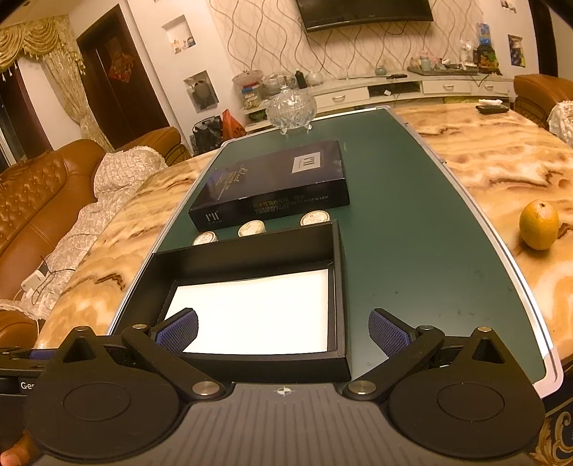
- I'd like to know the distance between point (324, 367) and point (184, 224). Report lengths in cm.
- Approximately 42.1 cm.
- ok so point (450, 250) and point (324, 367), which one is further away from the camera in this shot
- Point (450, 250) is the farther one.
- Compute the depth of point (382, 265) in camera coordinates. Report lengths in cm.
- 29.7 cm, roughly.
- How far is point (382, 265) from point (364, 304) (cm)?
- Just about 5.7 cm.
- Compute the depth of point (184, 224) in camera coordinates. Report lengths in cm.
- It's 51.3 cm away.
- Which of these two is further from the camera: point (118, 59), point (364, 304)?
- I'd go with point (118, 59).
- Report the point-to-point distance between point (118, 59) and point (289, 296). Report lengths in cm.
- My estimate is 292.5 cm.
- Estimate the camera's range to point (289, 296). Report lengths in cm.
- Around 30.2 cm.
